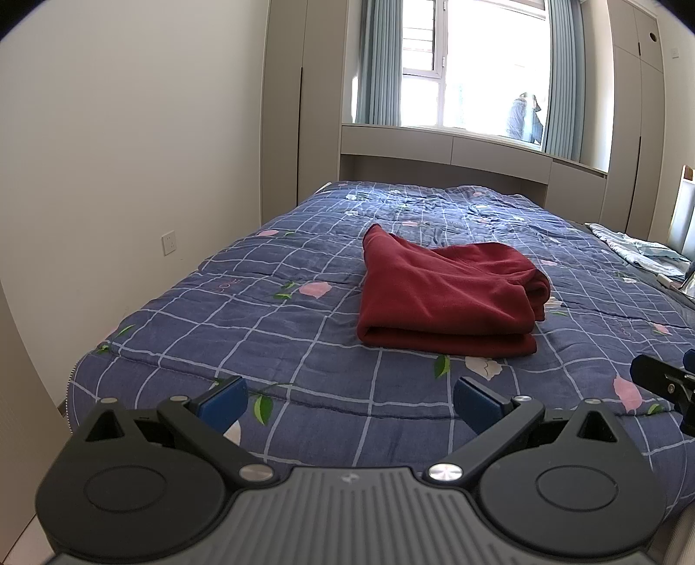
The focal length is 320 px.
[request] How far does the surface at [271, 183] lie from the point of view of this shot? Reply in plain English.
[reply] Roughly 202.9 cm from the viewpoint.
[request] What is the direct line distance between the surface at [287, 57] and the surface at [97, 456]? Reply in plain English.
[reply] It's about 227.4 cm.
[request] Which is the closer of the two, the surface at [97, 456] or the surface at [312, 171]? Reply in plain English.
[reply] That would be the surface at [97, 456].
